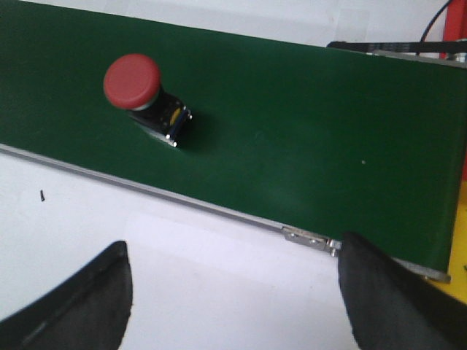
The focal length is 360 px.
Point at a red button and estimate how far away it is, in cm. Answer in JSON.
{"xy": [132, 79], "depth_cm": 23.1}
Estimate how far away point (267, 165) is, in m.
0.278
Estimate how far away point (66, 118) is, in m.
0.322
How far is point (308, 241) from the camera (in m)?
0.277
